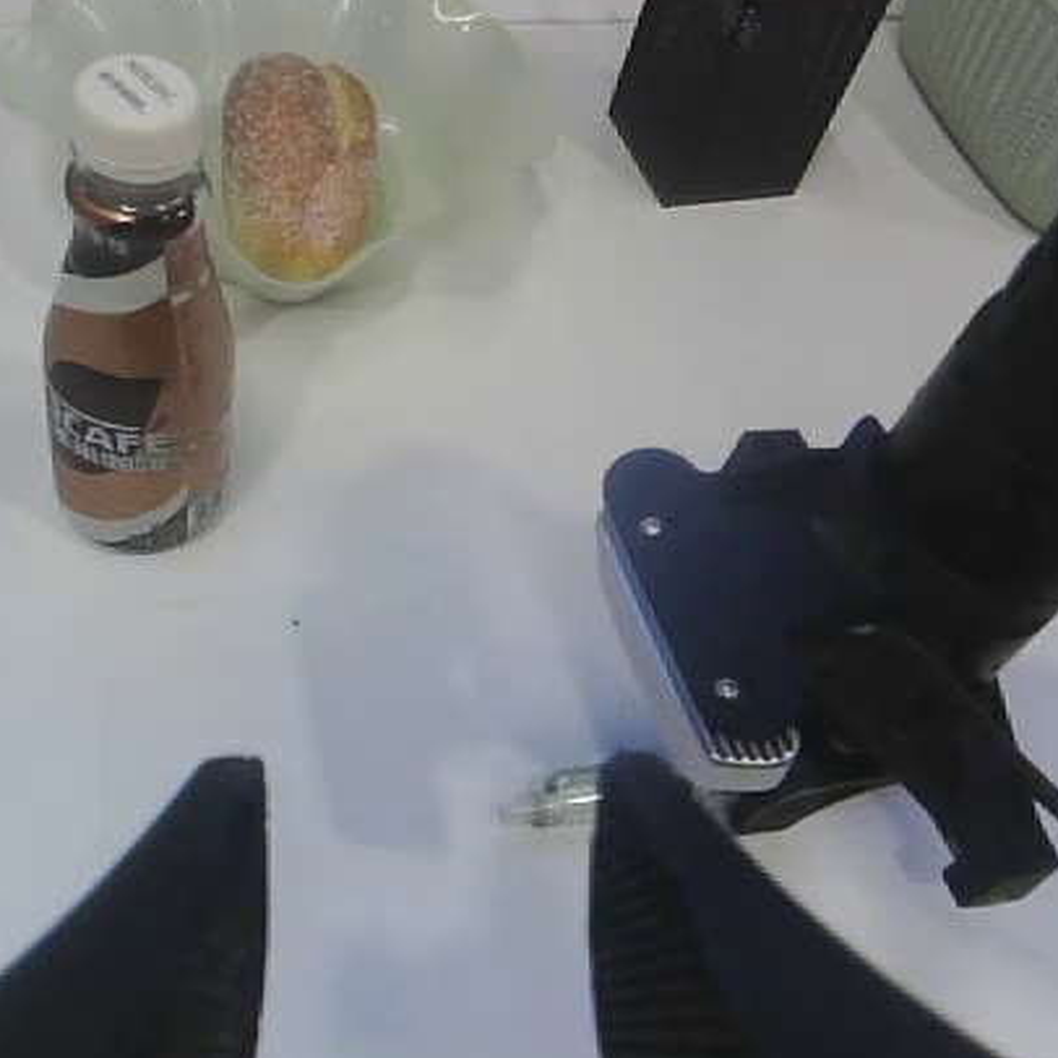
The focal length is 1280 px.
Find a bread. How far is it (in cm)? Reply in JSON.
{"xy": [293, 162], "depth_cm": 48.3}
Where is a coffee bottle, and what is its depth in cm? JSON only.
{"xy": [136, 371], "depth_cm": 36.5}
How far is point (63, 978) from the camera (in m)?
0.081
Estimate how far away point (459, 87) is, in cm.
57.0
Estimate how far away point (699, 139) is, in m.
0.567
